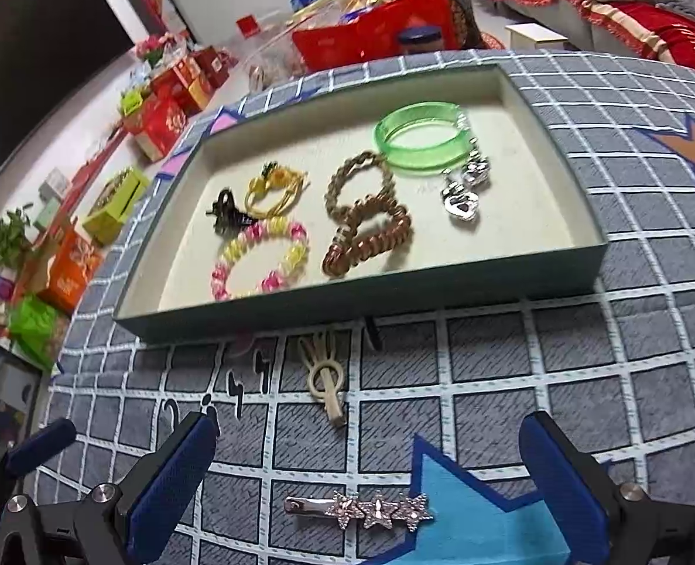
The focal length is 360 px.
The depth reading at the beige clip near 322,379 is 0.173 meters.
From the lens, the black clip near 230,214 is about 0.253 meters away.
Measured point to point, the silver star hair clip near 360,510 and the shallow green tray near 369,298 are 0.096 meters apart.
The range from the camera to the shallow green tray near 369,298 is 0.170 meters.
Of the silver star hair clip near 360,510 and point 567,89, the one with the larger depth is point 567,89.
